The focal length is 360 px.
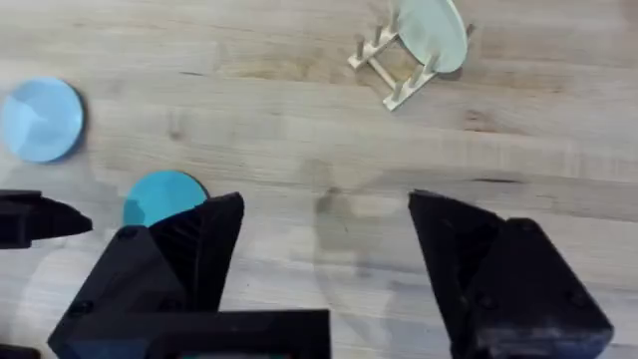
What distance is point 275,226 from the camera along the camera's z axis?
459 millimetres

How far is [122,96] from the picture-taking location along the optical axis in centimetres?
48.5

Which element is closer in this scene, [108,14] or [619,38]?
[619,38]

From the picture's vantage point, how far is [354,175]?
0.454m

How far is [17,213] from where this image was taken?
319mm

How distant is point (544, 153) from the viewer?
438mm

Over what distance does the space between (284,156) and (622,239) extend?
1.353 ft

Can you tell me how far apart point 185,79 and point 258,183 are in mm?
170

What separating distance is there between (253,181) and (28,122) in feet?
1.045

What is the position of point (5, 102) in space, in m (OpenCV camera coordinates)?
(-0.429, -0.097, 0.491)

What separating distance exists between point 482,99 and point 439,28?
0.119 meters

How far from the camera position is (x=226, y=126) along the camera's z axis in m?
0.471

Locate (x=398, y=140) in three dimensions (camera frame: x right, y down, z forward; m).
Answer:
(0.092, -0.042, 0.452)

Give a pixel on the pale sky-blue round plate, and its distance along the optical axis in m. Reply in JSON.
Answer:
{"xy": [41, 119], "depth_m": 0.488}

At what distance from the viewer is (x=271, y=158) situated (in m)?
0.464

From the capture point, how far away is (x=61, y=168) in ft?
1.596

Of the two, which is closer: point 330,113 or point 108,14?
point 330,113

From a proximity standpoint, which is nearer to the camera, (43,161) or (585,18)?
(585,18)
